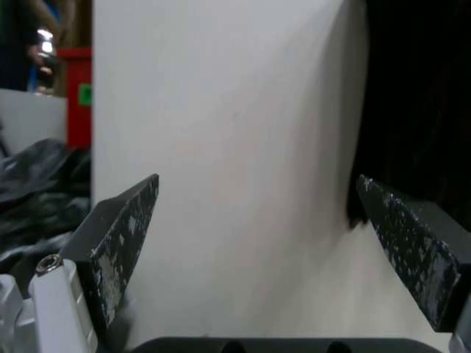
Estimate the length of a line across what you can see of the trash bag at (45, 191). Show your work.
Physical span ≈ 22.8 cm
Opposite edges: (45, 139), (45, 252)
Apparent span = 252 − 139 = 113 px
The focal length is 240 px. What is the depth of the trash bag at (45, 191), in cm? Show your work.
Depth = focal length × physical span / apparent span = 240 × 22.8 / 113 = 48.4 cm
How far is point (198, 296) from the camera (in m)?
0.486
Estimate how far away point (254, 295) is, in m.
0.476
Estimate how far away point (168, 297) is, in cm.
49.2
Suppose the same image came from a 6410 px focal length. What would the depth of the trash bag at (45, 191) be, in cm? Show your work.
Depth = focal length × physical span / apparent span = 6410 × 22.8 / 113 = 1293.3 cm
